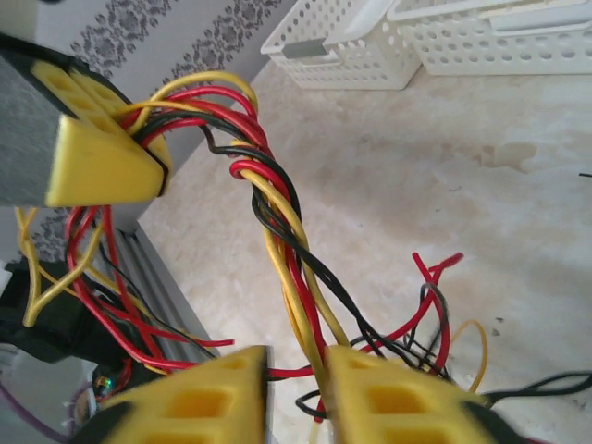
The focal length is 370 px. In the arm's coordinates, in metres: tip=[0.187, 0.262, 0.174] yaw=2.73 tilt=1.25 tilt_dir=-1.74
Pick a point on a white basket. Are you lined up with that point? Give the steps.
White basket: pixel (331, 43)
Going straight down, the gripper lands at: (304, 366)
Offset right in the picture: about -0.006 m (measured in the arm's xy plane; from this camera angle, the point appears right of the landing spot)
Offset up in the picture: about 0.348 m
Picture right, in the arm's axes = (cos(yaw), sin(yaw)) = (cos(2.73), sin(2.73)) = (-0.916, 0.400)
Picture up, in the arm's axes = (-sin(yaw), cos(yaw)) = (-0.400, -0.916)
Move = offset right * picture right + offset up * picture up = -0.006 * (-0.916, 0.400) + 0.348 * (-0.400, -0.916) = (-0.134, -0.321) m
Target = tip + move = (0.187, 0.262) + (-0.134, -0.321) = (0.053, -0.059) m
Distance to move = sqrt((-0.134)^2 + (-0.321)^2) = 0.348 m
Lined up (within 0.02 m)? 0.348 >= 0.02, so no
